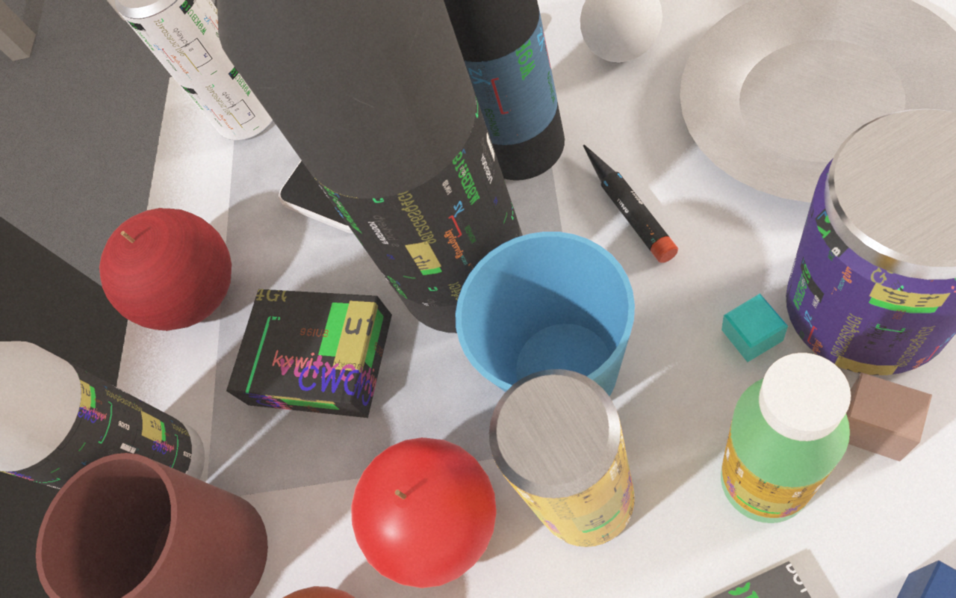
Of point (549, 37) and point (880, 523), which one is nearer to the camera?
point (880, 523)

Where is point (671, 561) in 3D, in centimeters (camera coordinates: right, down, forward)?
(10.1, 13.6, 39.8)

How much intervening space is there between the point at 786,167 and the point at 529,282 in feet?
0.594

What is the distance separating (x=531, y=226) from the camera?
1.658 ft

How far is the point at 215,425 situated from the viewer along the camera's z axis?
1.618 feet

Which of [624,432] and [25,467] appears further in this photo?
[624,432]

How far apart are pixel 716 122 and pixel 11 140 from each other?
2.162 metres

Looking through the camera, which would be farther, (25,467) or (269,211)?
(269,211)

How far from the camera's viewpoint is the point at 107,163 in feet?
6.458

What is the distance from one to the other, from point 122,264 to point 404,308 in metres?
0.175

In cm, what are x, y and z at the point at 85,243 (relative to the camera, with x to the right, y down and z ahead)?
(-95.3, -13.5, 186.3)

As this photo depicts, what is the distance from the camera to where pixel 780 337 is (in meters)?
0.425

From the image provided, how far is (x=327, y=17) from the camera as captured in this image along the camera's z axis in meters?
0.267

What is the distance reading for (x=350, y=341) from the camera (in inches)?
18.25

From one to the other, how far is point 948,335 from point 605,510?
0.191m

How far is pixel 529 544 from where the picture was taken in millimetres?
418

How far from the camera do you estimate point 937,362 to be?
1.349 feet
